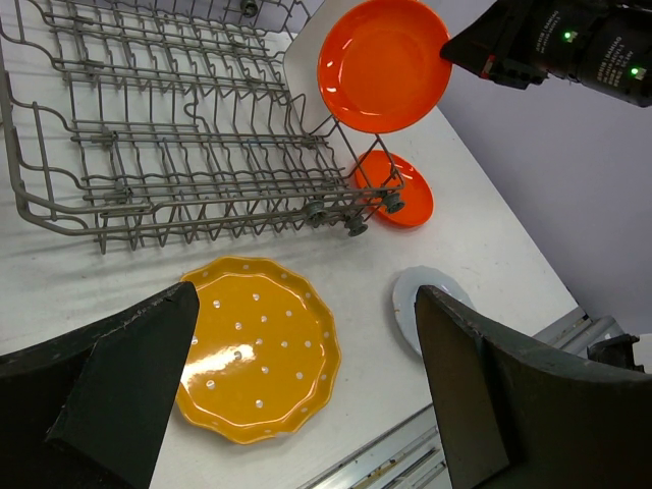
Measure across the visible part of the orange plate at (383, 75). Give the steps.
Real span ≈ 15.0 cm
Opposite edges: (318, 66), (450, 66)
Span in pixels = 450 − 318 = 132 px
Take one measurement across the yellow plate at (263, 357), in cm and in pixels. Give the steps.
Real span ≈ 19.1 cm
Opposite edges: (255, 440), (264, 259)
Span in pixels = √((264 − 255)² + (440 − 259)²) = 181 px
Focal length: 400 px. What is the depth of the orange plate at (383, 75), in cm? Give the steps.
Distance from the camera = focal length × real span / span in pixels = 400 × 15.0 / 132 = 45.5 cm
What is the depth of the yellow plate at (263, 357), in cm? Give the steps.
Distance from the camera = focal length × real span / span in pixels = 400 × 19.1 / 181 = 42.2 cm
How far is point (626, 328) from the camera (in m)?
0.736
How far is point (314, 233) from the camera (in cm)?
54.8
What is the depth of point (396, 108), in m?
0.454
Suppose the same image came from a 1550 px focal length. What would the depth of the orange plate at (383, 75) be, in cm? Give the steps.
Distance from the camera = focal length × real span / span in pixels = 1550 × 15.0 / 132 = 176.1 cm
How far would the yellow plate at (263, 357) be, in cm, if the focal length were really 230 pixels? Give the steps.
Distance from the camera = focal length × real span / span in pixels = 230 × 19.1 / 181 = 24.3 cm
